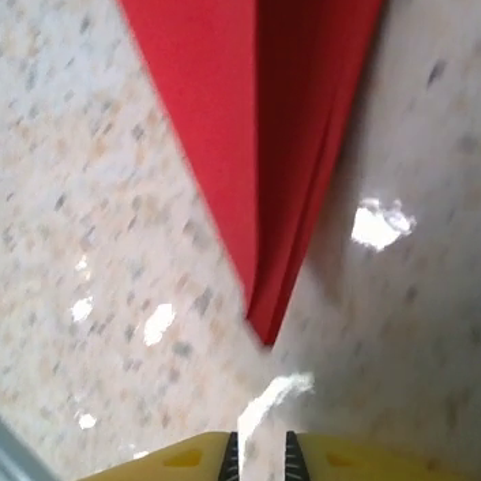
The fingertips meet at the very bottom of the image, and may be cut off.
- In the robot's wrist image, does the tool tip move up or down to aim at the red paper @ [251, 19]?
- Shift up, then it points at the red paper @ [251, 19].
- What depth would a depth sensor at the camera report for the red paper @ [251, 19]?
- It's roughly 6.9 cm from the lens.
